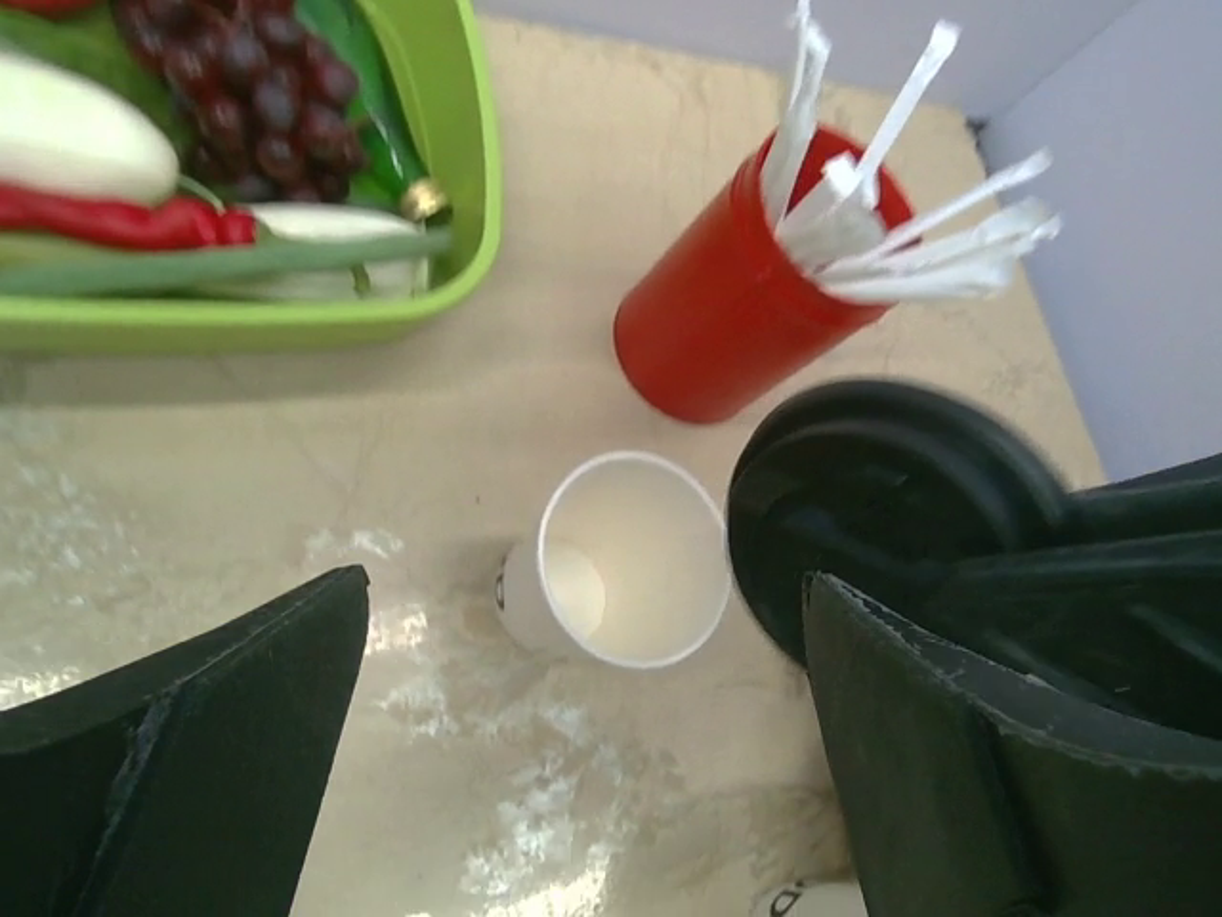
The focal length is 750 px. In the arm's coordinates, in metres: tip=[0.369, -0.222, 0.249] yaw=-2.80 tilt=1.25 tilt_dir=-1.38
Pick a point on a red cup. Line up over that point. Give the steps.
Red cup: at (722, 319)
Where the gripper would land: (394, 684)
Gap right in the image ~ 0.129 m
Gap up in the image ~ 0.175 m
Image right, in the arm's axes = (cos(yaw), sin(yaw)) = (cos(-2.80), sin(-2.80)) = (-0.942, -0.335)
Image up, in the arm's axes = (-sin(yaw), cos(yaw)) = (0.335, -0.942)
Move = gap right * image right + gap up * image up = 0.129 * (-0.942, -0.335) + 0.175 * (0.335, -0.942) = (-0.063, -0.208) m
New position = tip + move = (0.369, -0.222) + (-0.063, -0.208) = (0.306, -0.430) m
Distance to move = sqrt((-0.063)**2 + (-0.208)**2) = 0.217 m
Lined up to begin with (within 0.02 m)? 0.217 >= 0.02, so no
